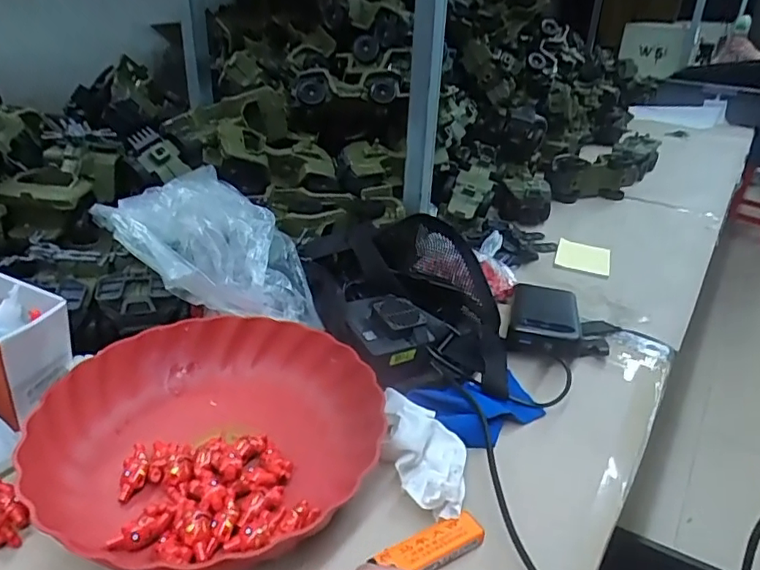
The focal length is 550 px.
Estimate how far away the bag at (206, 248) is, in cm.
54.0
